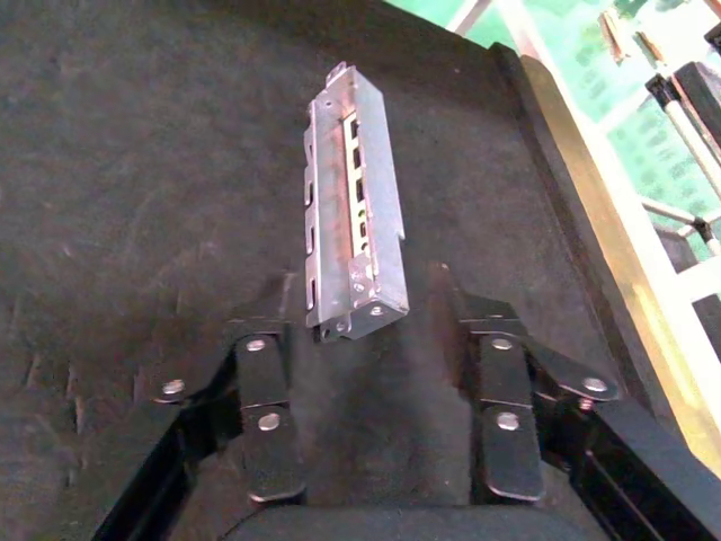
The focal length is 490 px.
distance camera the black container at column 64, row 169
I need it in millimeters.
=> about 145 millimeters
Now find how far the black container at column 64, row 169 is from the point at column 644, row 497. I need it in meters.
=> about 0.167 meters
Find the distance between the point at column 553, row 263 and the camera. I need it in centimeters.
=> about 27.8 centimeters
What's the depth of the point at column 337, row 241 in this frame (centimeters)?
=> about 16.7 centimeters
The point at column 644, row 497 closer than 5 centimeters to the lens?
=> no
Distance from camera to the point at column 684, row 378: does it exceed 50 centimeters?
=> no
